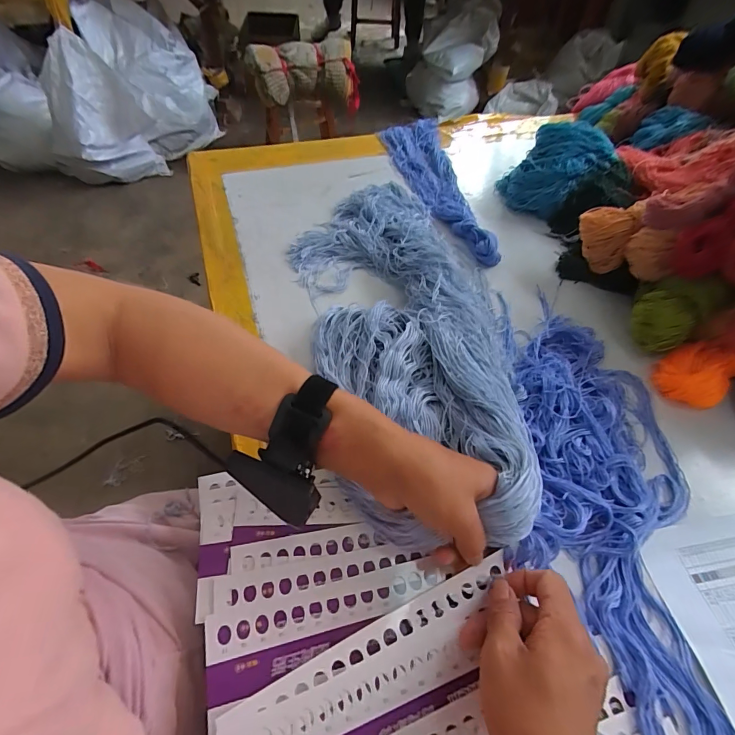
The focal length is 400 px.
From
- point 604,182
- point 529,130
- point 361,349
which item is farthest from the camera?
point 529,130

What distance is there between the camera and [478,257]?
1.823 ft

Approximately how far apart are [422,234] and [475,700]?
481 mm

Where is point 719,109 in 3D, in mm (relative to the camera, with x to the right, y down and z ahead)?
(553, -405, 625)

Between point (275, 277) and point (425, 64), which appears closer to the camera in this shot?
point (275, 277)

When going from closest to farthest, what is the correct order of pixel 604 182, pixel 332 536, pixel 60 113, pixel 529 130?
pixel 332 536, pixel 604 182, pixel 529 130, pixel 60 113

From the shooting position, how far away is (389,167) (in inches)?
27.33

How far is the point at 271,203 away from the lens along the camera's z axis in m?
0.629

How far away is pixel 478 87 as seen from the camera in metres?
2.240

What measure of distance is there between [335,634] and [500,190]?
0.669 m

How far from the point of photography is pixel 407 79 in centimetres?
216.3

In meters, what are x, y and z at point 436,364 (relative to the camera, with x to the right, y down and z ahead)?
(0.069, -0.003, 0.395)

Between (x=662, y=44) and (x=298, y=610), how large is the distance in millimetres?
1028

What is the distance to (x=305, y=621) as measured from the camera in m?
0.301

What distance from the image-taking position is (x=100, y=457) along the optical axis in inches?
41.46

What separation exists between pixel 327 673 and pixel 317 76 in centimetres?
185.5

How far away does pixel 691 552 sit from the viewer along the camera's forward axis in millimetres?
350

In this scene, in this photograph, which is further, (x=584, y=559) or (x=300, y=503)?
(x=584, y=559)

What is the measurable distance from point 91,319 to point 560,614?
35.5 centimetres

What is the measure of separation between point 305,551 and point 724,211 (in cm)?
53.3

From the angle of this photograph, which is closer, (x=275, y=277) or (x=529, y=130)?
(x=275, y=277)

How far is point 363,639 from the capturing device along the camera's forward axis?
28.4cm

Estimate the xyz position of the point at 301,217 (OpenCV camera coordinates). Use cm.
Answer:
(-10.1, -23.1, 61.5)
